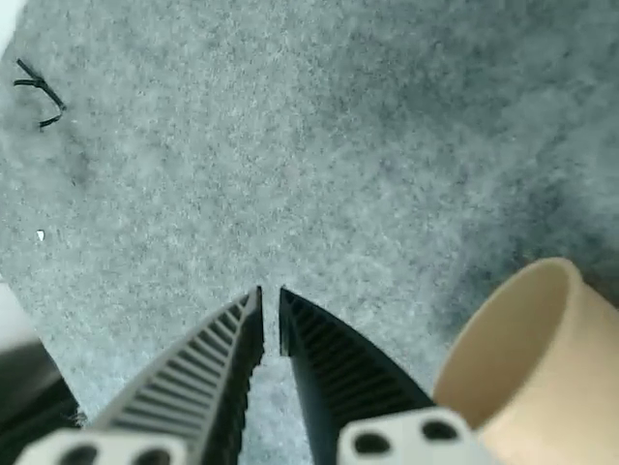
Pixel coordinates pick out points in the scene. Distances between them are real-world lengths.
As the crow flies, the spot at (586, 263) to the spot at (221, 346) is 5.3 in.
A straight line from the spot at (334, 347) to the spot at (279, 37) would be 5.9 in long.
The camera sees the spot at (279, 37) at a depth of 7.8 in.
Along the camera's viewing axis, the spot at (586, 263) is 6.2 in out.
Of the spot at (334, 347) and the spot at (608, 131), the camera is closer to the spot at (334, 347).
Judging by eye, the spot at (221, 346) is 4.1 in from the camera.
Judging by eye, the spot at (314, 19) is 7.4 in from the camera.
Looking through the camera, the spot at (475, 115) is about 6.5 in away.
